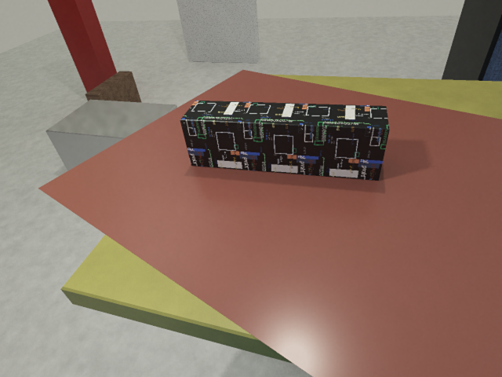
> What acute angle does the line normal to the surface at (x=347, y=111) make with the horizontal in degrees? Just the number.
90
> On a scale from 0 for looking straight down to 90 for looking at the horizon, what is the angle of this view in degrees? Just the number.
50
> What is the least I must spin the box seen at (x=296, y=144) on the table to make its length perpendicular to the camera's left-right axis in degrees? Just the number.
72
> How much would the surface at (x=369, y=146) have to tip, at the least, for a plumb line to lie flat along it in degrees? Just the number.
0
